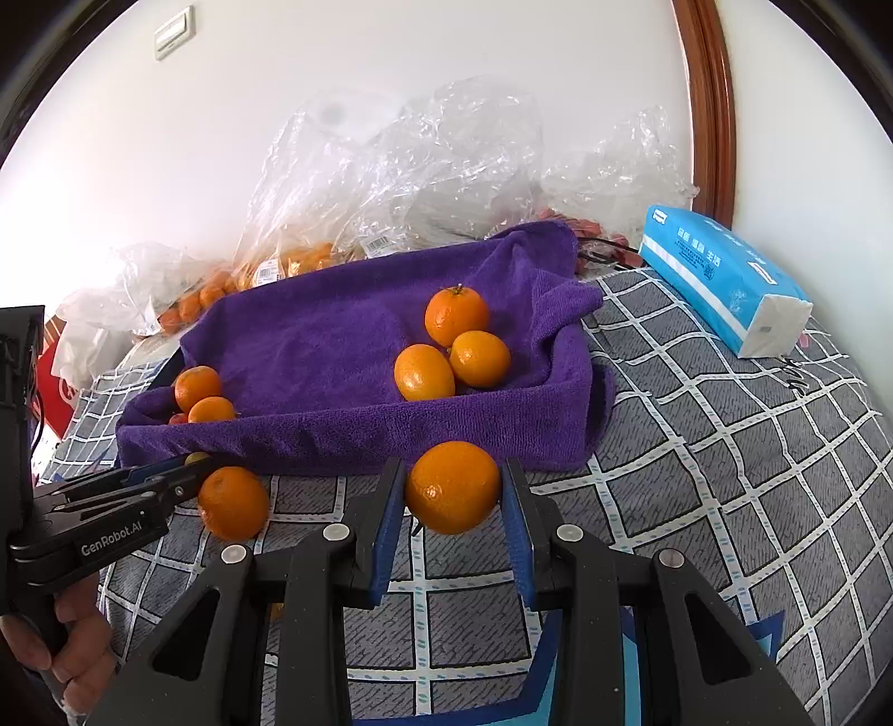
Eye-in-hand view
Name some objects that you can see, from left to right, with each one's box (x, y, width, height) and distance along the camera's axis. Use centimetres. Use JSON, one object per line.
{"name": "purple towel", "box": [117, 222, 496, 253], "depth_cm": 24.6}
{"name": "clear plastic bag", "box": [233, 78, 309, 211], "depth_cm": 27.2}
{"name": "clear plastic bag", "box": [540, 107, 158, 142], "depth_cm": 32.9}

